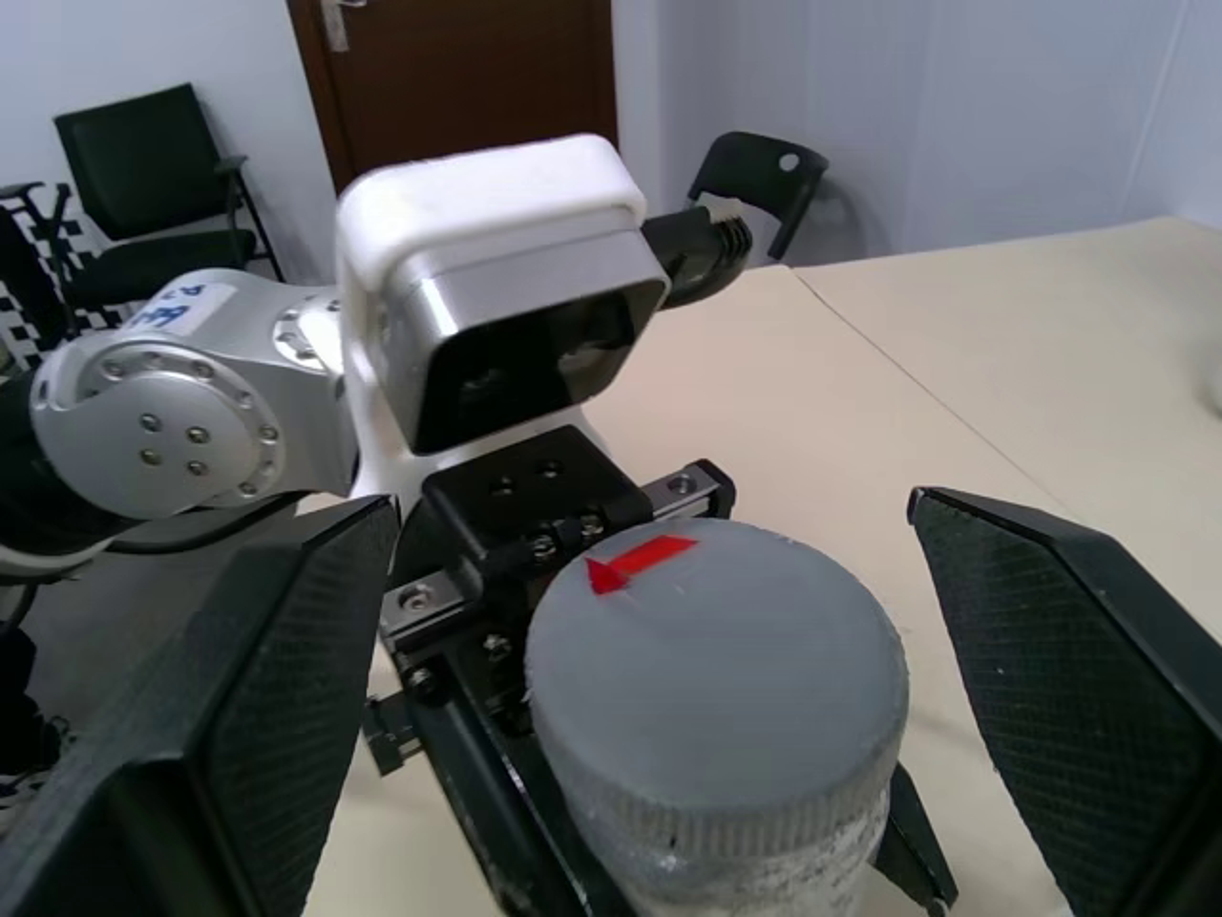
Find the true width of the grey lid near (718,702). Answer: 42 mm
